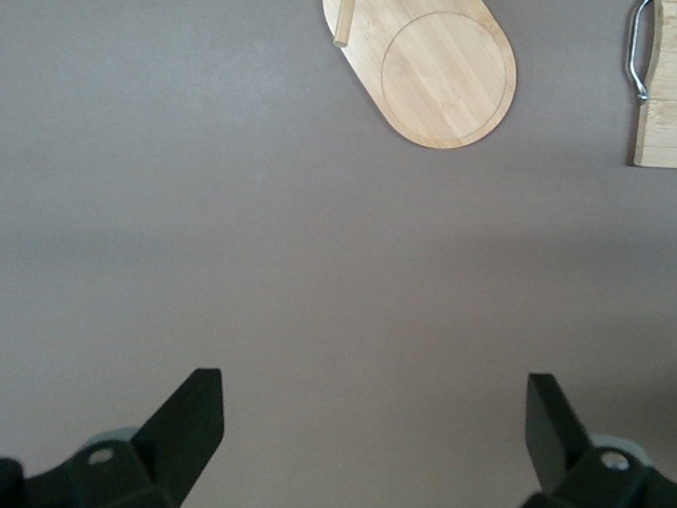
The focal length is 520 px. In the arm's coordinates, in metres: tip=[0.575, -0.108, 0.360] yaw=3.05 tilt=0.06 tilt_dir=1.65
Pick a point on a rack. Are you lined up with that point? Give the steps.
Rack: pixel (432, 68)
Going straight down, the gripper lands at: (394, 216)
Gap right in the picture: about 0.040 m
Gap up in the picture: about 0.144 m
Picture right, in the arm's axes = (cos(yaw), sin(yaw)) = (cos(3.05), sin(3.05)) = (-0.996, 0.091)
Picture up, in the arm's axes = (-sin(yaw), cos(yaw)) = (-0.091, -0.996)
Move = gap right * picture right + gap up * picture up = 0.040 * (-0.996, 0.091) + 0.144 * (-0.091, -0.996) = (-0.053, -0.140) m
Target = tip + move = (0.575, -0.108) + (-0.053, -0.140) = (0.522, -0.248) m
Distance to move = sqrt((-0.053)^2 + (-0.140)^2) = 0.150 m
Lined up (within 0.02 m)? 0.150 >= 0.02, so no
